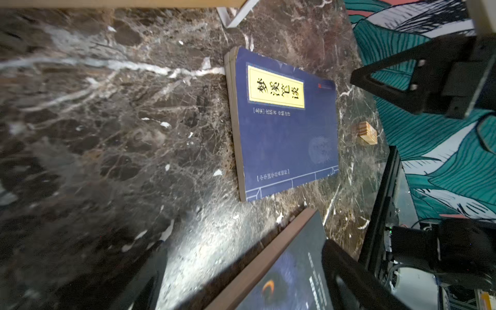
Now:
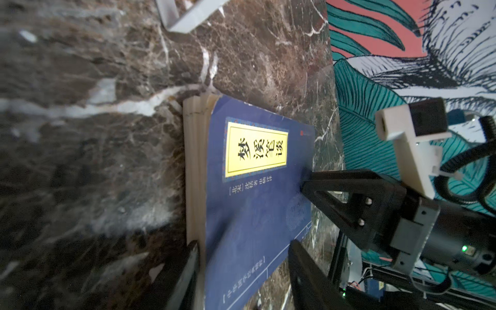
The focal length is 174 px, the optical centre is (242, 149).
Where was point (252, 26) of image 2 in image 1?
[271, 13]
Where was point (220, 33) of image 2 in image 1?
[252, 23]
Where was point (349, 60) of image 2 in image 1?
[369, 18]
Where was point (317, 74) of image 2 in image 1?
[335, 38]
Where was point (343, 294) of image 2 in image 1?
[389, 233]
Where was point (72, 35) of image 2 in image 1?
[192, 39]
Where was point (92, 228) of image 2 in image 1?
[212, 126]
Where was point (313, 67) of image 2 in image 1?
[329, 33]
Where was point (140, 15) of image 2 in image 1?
[213, 23]
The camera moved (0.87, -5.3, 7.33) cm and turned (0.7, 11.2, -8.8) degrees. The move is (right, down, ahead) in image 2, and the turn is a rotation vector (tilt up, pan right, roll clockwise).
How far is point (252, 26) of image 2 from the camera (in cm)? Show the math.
Match in image 1: (271, 13)
Lens distortion: small, but non-square pixels can throw off triangulation
Depth ≈ 16.0 cm
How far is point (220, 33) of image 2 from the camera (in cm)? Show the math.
Match in image 1: (252, 23)
Lens distortion: small, but non-square pixels can throw off triangulation
Depth ≈ 12.9 cm
